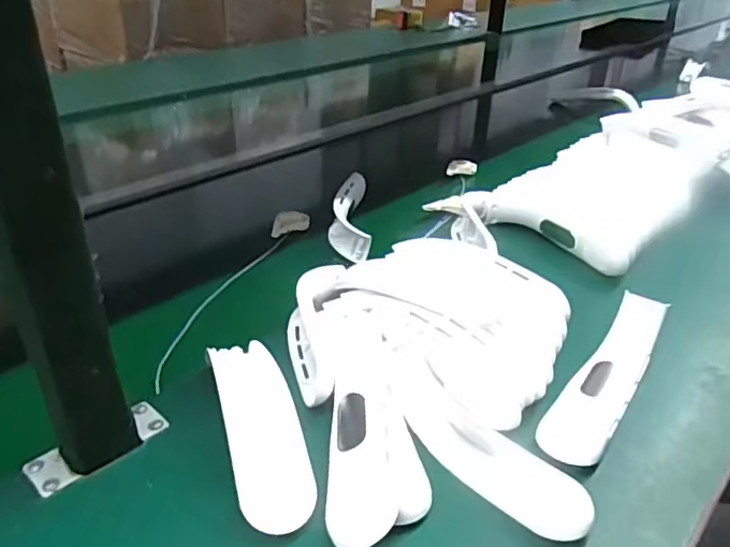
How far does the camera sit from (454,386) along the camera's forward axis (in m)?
0.499

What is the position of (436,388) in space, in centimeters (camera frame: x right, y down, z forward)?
(6.0, 9.6, 50.0)

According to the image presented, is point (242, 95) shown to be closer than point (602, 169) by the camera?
No

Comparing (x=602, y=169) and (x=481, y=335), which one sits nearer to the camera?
(x=481, y=335)

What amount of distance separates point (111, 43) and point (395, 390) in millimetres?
1740

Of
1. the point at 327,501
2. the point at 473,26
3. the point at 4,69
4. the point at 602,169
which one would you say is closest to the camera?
the point at 4,69

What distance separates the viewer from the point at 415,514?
0.403 meters

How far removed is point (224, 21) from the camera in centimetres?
206.8

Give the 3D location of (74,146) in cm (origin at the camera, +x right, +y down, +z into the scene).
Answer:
(-103.8, -45.5, 214.0)

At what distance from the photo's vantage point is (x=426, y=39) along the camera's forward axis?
2334 millimetres

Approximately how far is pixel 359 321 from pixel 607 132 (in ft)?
2.259

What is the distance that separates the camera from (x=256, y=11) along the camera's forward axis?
2.172 meters

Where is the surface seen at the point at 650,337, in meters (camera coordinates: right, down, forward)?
(0.267, 0.060, 0.561)

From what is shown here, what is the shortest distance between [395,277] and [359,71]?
2.065 meters

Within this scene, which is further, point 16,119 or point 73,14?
point 73,14

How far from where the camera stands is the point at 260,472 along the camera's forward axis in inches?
16.42

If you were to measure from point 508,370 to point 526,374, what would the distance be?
0.016 m

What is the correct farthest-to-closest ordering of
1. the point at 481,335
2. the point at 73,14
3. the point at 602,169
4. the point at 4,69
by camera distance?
the point at 73,14, the point at 602,169, the point at 481,335, the point at 4,69

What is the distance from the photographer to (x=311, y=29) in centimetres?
240.3

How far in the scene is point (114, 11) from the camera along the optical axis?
1.786m

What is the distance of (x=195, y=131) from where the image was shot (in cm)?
198.4

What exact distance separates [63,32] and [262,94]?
69.0 centimetres

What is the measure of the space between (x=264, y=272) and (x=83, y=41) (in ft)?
4.747
